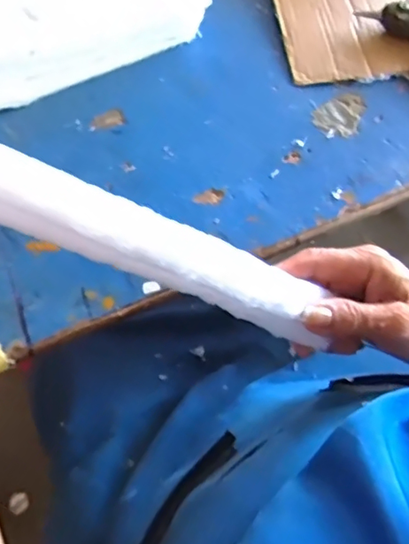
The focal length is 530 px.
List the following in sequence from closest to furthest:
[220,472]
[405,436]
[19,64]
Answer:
1. [405,436]
2. [220,472]
3. [19,64]

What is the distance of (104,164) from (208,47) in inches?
6.97

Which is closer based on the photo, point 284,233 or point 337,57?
point 284,233

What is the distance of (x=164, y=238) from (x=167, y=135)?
217mm

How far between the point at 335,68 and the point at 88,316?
0.328 meters

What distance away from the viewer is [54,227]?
244 millimetres

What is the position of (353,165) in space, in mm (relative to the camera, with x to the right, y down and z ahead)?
(130, -94, 455)

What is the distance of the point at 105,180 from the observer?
433 mm

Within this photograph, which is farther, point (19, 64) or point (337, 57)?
point (337, 57)

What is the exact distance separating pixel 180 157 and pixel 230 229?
81mm

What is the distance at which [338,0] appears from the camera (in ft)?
1.757

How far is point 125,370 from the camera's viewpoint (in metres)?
0.567

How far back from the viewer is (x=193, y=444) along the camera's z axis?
395 millimetres

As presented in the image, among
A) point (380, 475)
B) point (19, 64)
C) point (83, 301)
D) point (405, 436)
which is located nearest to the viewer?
point (380, 475)

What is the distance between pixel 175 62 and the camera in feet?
1.650

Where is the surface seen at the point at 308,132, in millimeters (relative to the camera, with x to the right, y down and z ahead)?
(93, -127, 466)

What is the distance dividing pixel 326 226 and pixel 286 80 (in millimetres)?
160

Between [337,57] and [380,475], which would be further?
[337,57]

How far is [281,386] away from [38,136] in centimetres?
28.9

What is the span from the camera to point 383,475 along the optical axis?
0.663 ft

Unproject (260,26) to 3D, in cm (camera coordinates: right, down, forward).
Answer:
(5.8, -25.4, 52.6)

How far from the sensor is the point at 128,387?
0.545m

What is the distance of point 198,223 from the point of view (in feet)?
1.391
